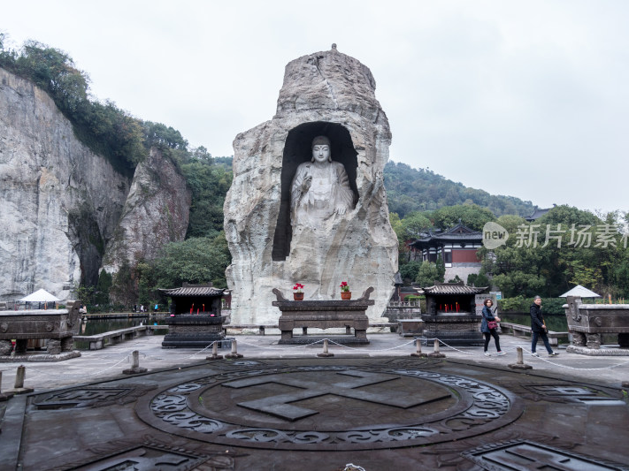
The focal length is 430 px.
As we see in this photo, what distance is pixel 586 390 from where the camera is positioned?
19.7ft

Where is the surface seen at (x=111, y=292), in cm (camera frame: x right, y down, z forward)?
(-1638, 456, 3543)

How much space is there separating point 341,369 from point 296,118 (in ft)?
38.7

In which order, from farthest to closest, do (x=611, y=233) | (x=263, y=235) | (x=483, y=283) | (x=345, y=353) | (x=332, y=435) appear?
(x=483, y=283) > (x=611, y=233) > (x=263, y=235) > (x=345, y=353) > (x=332, y=435)

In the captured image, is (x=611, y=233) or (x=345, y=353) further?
(x=611, y=233)

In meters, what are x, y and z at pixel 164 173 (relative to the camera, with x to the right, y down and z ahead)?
(-14.34, -5.92, 41.85)

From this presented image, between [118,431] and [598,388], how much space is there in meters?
6.21

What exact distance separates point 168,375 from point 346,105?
42.3ft

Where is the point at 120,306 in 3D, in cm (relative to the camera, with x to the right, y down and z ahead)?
(-1550, 566, 3519)

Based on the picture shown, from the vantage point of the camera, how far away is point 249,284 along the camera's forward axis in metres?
17.4

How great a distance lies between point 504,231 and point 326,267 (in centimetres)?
2612

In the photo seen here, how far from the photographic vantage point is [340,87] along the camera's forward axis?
17.6 m

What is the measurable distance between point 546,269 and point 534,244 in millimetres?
2218

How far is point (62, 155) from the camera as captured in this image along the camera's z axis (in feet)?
116

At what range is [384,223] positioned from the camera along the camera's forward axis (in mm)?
17703

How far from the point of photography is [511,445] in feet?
12.5

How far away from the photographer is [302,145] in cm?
1870

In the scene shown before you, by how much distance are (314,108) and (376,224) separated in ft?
17.4

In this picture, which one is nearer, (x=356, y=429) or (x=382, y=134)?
(x=356, y=429)

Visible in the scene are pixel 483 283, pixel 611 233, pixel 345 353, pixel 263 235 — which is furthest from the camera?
pixel 483 283

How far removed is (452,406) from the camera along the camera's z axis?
5.21 meters

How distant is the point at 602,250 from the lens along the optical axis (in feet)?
99.1

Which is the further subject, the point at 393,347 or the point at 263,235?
the point at 263,235
